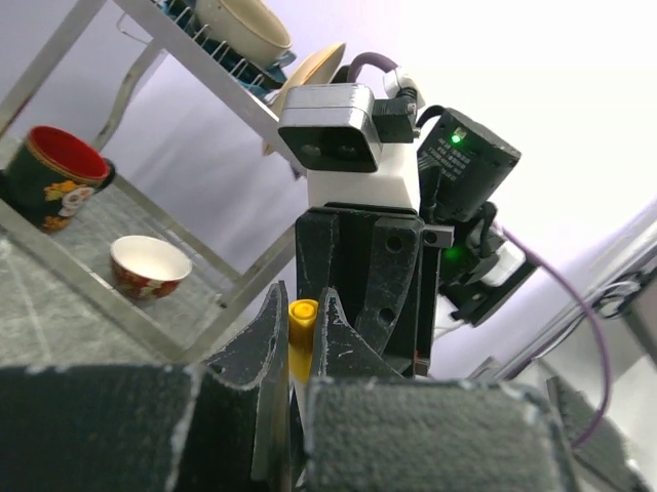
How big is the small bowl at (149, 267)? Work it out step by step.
Physical span: about 11.2 cm
Edge pixels: (112, 267), (192, 267)
Span in the image = 192 - 112 = 80 px
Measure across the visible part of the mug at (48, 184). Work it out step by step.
Physical span: about 13.8 cm
Edge pixels: (24, 217), (81, 141)
Span in the image = sqrt((81 - 24)^2 + (217 - 141)^2) = 95 px
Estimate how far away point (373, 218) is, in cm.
19.2
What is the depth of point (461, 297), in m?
0.54
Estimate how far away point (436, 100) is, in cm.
82.8
